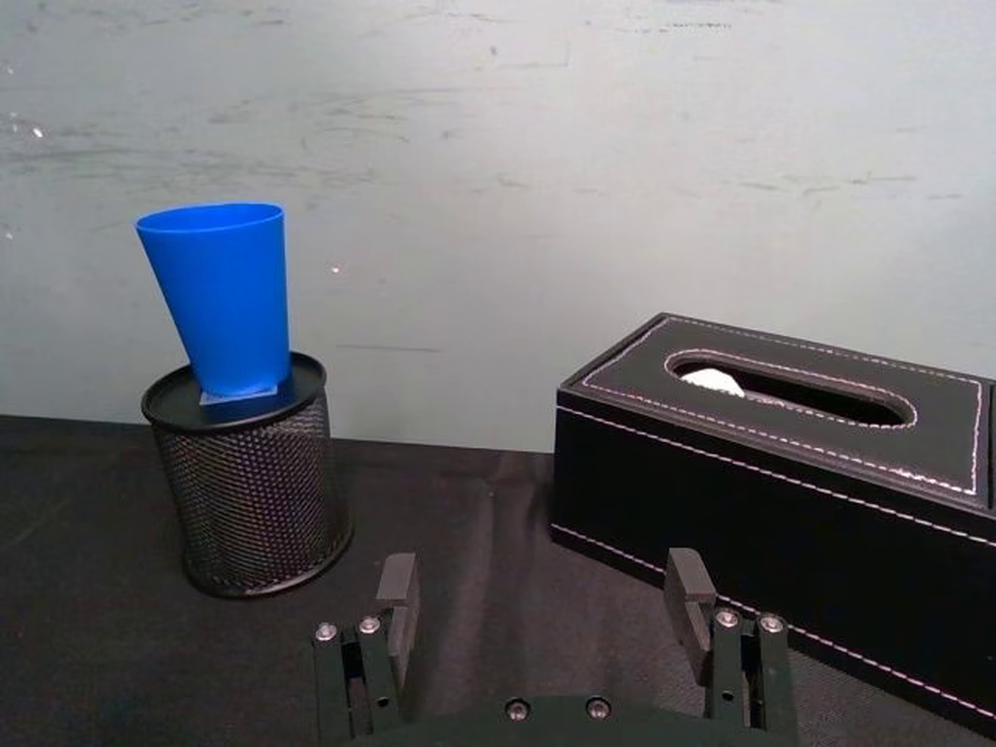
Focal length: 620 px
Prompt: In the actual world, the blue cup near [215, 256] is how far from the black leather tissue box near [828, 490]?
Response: 0.260 m

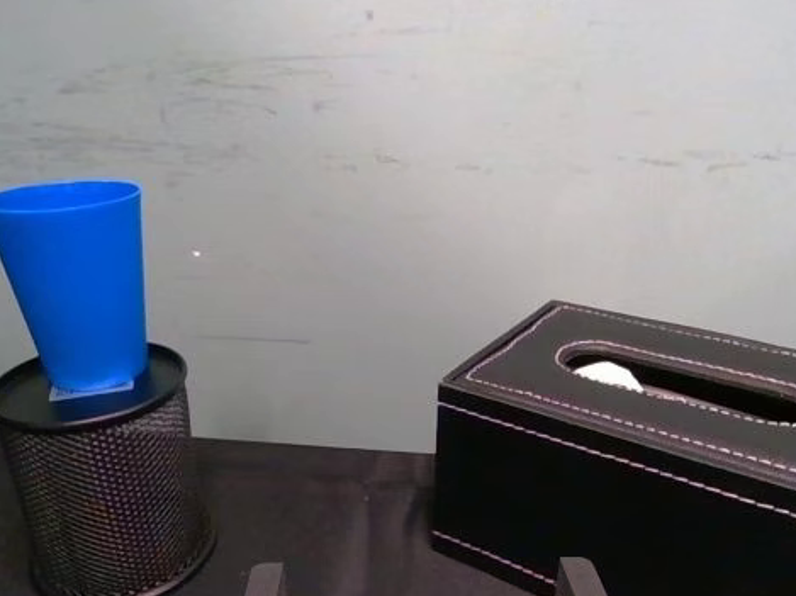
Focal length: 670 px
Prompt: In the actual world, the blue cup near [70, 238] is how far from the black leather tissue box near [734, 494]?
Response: 0.258 m

